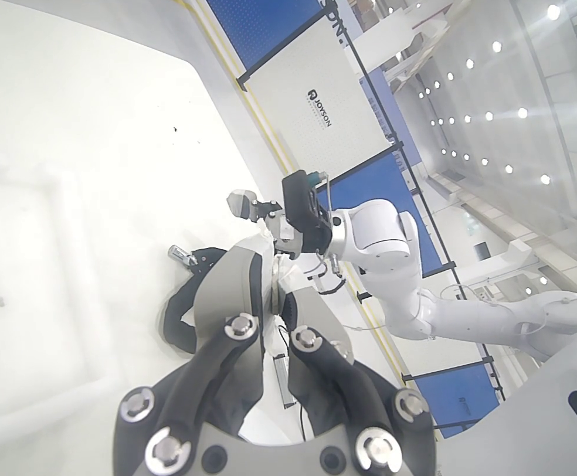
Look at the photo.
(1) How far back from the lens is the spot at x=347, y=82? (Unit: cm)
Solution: 280.4
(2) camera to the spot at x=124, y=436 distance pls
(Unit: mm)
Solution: 58
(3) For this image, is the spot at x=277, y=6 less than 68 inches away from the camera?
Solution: no
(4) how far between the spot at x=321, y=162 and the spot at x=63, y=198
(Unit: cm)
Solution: 303.7
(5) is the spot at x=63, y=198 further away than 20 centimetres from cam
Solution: yes
